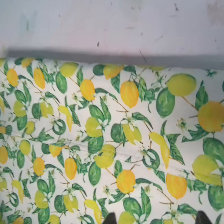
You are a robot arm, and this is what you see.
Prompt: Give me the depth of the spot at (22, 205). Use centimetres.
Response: 29.2 cm.

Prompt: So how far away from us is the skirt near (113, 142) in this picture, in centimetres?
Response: 20.6 cm.

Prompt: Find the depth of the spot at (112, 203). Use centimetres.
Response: 20.4 cm.

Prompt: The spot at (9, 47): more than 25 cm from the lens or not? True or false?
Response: True.

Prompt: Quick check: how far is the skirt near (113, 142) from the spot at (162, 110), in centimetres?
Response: 6.8 cm.

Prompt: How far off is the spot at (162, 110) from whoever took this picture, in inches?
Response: 6.4 in.

